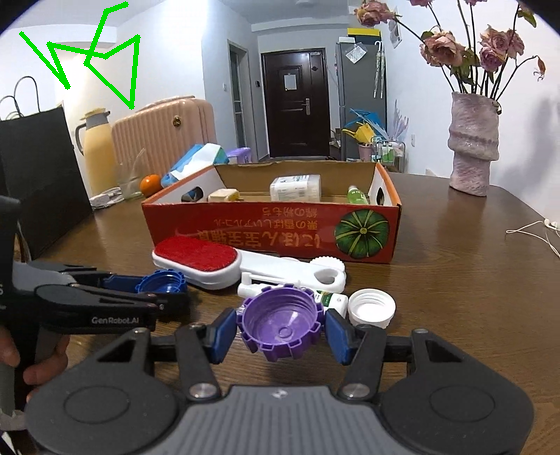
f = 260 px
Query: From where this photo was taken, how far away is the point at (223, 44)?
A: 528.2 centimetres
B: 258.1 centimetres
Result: B
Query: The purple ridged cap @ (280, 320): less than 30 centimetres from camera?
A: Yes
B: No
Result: A
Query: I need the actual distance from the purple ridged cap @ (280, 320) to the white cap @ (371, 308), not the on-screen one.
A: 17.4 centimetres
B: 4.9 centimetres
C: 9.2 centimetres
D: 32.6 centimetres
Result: C
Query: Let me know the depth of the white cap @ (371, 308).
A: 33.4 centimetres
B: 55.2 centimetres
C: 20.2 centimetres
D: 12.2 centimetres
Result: C
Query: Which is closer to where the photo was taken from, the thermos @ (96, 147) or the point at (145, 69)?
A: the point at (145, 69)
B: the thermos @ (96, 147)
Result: B
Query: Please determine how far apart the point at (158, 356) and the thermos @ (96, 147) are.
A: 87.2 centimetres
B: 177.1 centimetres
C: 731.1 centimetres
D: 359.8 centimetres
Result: A
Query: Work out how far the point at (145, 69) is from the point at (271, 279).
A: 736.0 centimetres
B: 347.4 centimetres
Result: B
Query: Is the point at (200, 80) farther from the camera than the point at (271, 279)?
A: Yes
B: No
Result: A
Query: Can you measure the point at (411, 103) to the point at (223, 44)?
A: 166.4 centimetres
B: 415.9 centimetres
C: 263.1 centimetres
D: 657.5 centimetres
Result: C
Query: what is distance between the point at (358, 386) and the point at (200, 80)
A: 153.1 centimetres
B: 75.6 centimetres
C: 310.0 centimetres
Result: C
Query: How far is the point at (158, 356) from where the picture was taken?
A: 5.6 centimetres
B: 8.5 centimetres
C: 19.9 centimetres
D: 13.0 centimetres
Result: B
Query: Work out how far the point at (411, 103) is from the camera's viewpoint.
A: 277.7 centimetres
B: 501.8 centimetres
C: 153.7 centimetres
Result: C
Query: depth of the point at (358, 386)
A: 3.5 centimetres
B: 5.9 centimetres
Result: B
